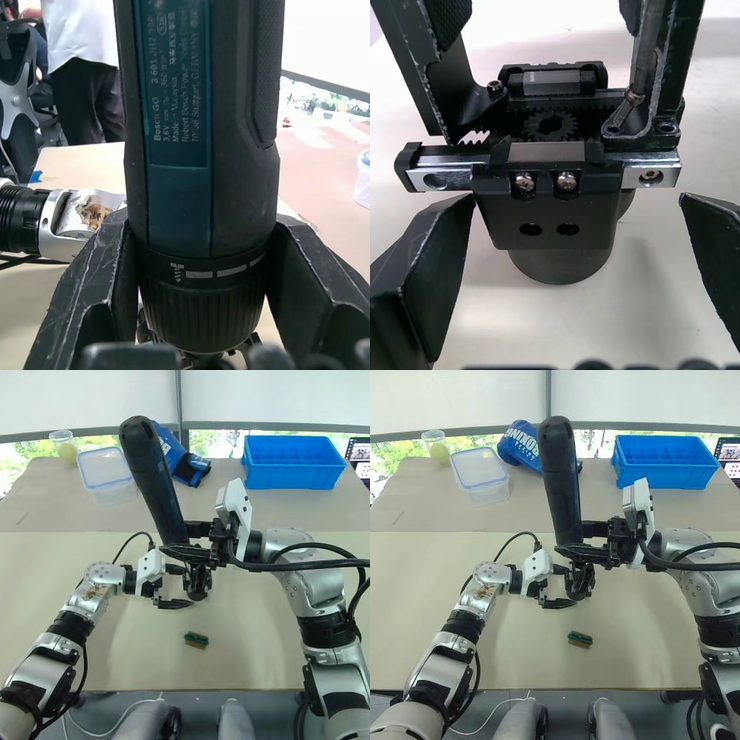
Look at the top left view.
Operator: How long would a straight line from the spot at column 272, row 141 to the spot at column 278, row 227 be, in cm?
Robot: 2.6 centimeters.
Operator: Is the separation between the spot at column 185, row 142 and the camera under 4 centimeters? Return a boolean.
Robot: False
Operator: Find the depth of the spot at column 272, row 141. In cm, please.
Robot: 6.6 centimeters.
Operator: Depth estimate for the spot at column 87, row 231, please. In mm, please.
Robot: 236 millimeters.
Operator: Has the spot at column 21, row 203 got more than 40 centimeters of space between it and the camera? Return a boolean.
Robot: False
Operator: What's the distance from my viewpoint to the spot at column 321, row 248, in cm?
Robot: 6.9 centimeters.
